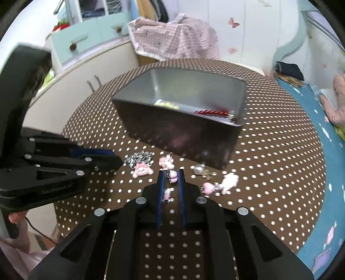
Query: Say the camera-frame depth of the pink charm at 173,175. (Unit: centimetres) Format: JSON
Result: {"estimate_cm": 13.5}
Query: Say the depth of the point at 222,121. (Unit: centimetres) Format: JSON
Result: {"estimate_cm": 9.6}
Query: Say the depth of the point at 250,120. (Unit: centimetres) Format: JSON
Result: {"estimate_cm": 18.5}
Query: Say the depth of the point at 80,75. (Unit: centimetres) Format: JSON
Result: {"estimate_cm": 60.4}
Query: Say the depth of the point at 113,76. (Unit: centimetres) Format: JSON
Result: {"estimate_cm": 84.6}
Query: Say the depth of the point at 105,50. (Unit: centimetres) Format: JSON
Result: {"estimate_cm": 68.5}
